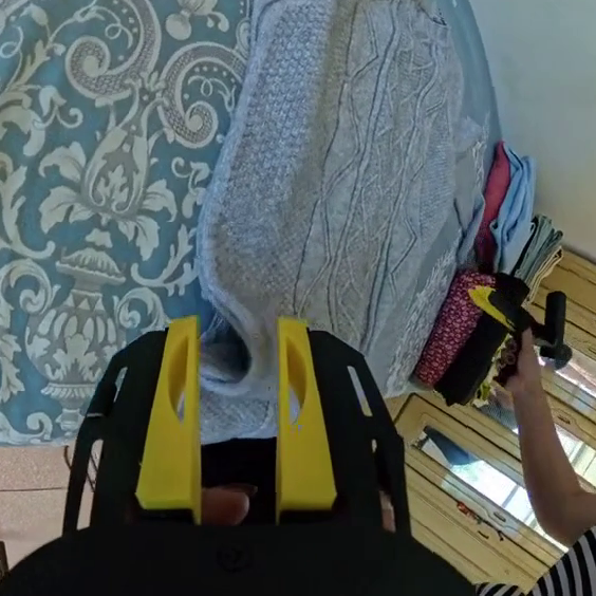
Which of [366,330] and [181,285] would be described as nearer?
[181,285]

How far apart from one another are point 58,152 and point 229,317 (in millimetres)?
144

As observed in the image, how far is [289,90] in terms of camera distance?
6.61 inches

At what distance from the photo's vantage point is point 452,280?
749 millimetres

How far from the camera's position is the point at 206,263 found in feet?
0.617

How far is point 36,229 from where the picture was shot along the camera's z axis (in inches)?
4.26

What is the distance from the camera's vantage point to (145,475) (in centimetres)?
5.6

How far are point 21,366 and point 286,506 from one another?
0.164 m

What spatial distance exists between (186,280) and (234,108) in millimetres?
121

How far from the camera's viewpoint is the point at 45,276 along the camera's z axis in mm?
118

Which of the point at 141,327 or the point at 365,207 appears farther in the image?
the point at 365,207

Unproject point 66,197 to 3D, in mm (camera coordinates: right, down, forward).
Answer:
(-114, -56, 116)

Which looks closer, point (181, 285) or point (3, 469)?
point (181, 285)

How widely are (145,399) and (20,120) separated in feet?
0.469

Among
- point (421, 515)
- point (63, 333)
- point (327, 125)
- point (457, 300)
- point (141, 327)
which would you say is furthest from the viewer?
point (421, 515)

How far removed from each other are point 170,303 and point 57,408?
10.4 cm

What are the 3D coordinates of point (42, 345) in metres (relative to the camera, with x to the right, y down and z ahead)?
(-0.141, 0.023, 0.124)

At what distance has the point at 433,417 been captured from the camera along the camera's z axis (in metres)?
1.630

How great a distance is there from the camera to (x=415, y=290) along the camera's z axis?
0.537 m

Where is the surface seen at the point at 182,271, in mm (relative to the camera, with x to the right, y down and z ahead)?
(-75, -19, 184)

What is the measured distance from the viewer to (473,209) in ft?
2.288

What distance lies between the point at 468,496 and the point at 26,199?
2191 mm

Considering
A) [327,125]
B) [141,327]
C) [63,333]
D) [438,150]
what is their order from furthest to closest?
1. [438,150]
2. [327,125]
3. [141,327]
4. [63,333]
